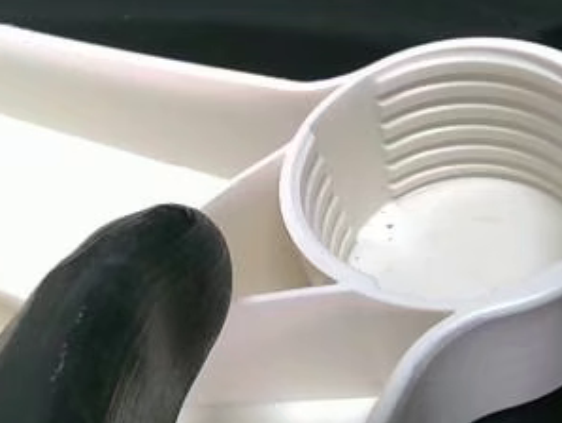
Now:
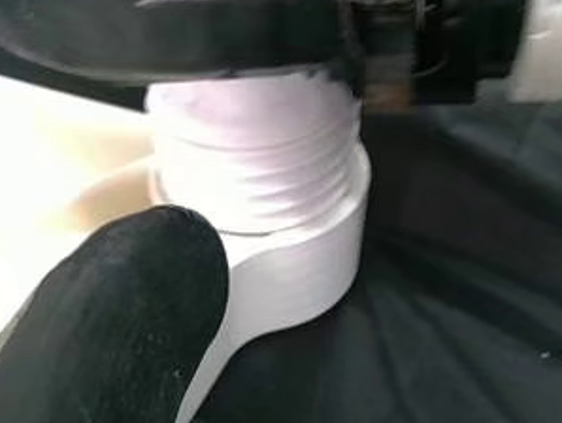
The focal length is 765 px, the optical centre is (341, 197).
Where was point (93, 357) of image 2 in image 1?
on the gripper
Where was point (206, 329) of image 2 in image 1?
on the gripper
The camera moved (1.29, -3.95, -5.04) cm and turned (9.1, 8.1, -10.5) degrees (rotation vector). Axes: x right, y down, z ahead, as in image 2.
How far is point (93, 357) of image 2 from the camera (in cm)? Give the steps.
Same point in image 1: it moves with the camera, so can't triangulate
Depth ≈ 6.6 cm
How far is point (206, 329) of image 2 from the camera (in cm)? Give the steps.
Same point in image 1: it moves with the camera, so can't triangulate
Depth ≈ 9.3 cm
